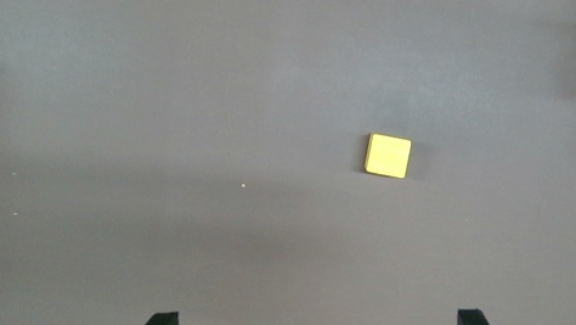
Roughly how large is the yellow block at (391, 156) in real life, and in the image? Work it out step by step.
True size ~ 5.3 cm
Edge pixels: (367, 152), (407, 159)
Apparent size = sqrt((407 - 367)**2 + (159 - 152)**2) = 41 px
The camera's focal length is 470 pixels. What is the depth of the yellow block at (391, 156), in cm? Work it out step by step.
Distance from the camera = focal length * true size / apparent size = 470 * 5.3 / 41 = 60.8 cm
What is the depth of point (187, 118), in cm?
63.9
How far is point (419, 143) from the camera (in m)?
0.647
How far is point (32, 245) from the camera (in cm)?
64.3
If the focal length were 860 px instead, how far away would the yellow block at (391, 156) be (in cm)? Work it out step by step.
Distance from the camera = focal length * true size / apparent size = 860 * 5.3 / 41 = 111.2 cm
